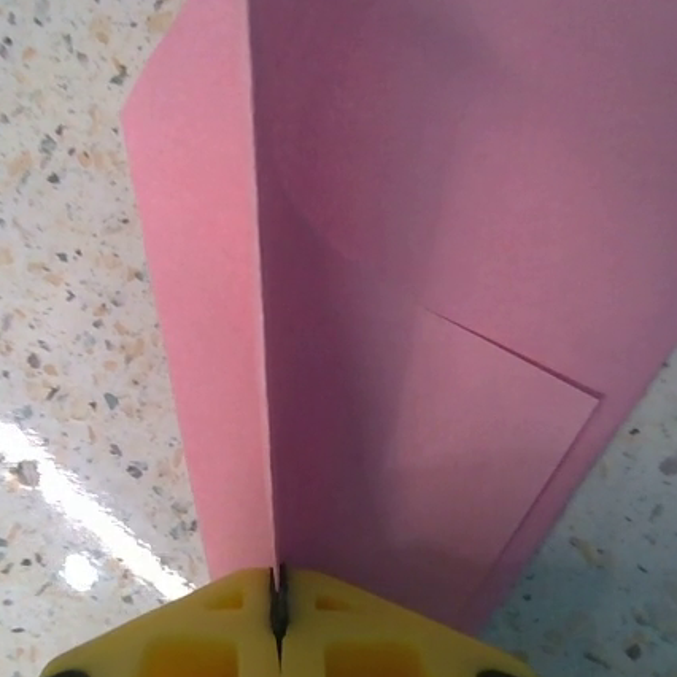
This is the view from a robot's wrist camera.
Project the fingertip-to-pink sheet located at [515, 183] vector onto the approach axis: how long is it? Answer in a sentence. The approach depth from the fingertips to the pink sheet located at [515, 183] is about 28 millimeters.
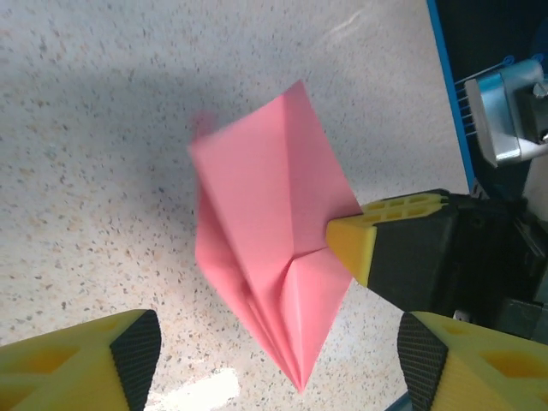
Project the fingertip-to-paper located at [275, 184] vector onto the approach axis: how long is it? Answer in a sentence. The approach depth from the fingertips to the paper is about 113 millimeters.
